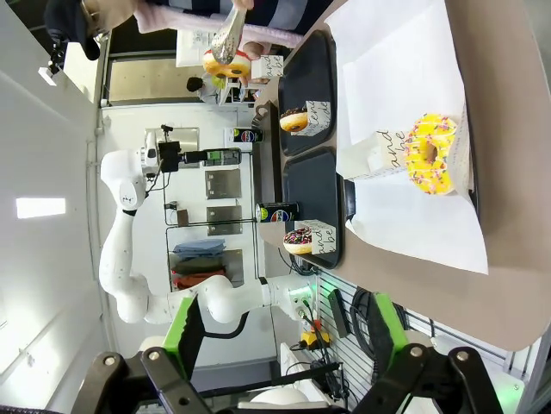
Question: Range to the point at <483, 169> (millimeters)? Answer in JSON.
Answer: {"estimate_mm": 294}

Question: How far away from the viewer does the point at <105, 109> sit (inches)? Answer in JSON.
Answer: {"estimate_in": 152.7}

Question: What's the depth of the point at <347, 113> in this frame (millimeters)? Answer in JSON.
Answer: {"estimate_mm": 527}

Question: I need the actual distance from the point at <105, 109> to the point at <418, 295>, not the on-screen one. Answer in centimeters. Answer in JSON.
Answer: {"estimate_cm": 466.6}

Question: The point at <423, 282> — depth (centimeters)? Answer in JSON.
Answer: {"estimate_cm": 40.5}

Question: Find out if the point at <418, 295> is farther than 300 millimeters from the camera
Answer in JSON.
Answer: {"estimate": true}

